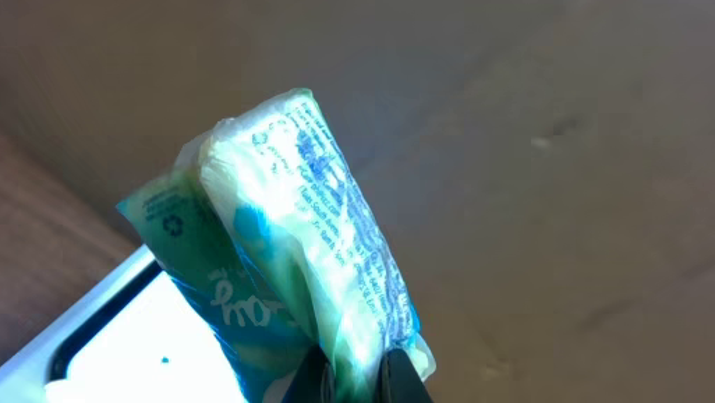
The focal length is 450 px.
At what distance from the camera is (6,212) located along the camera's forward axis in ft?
0.794

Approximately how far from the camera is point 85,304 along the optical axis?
0.167m

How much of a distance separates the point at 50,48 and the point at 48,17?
16mm

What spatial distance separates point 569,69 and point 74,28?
0.243m

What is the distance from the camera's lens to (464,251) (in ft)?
0.766

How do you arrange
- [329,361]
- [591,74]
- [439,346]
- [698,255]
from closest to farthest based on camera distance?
[329,361]
[591,74]
[698,255]
[439,346]

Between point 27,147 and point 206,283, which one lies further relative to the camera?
point 27,147

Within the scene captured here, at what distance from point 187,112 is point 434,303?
170 mm

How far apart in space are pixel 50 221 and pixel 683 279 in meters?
0.330

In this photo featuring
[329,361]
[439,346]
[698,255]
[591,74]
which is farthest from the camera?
[439,346]

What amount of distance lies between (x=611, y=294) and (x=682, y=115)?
0.093 metres

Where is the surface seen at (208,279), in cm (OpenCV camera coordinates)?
(-2.9, 1.5, 8.9)

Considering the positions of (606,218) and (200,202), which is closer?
(200,202)

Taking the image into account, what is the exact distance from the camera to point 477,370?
26.7 cm

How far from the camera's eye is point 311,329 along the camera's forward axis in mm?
84

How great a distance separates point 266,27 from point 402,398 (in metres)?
0.185

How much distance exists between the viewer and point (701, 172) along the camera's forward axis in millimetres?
185

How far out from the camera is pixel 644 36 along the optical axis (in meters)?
0.170

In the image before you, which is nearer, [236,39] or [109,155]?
[236,39]

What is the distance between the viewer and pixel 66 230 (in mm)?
259

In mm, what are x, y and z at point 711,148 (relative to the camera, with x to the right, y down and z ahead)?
(146, -22, 180)

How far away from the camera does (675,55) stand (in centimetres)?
16.9

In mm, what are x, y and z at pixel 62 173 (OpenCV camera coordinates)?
(-179, -17, 278)
